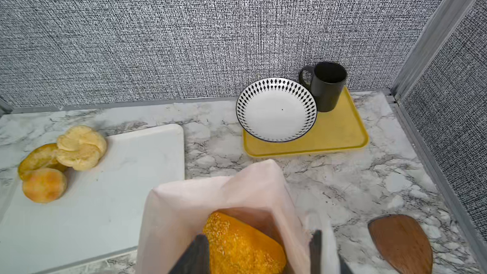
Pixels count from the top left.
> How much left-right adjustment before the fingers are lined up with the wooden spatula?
My estimate is 10.5 in to the right.
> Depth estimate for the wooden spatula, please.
Its depth is about 14.8 in.
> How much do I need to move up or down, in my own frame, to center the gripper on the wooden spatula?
Offset is 10.2 in down.
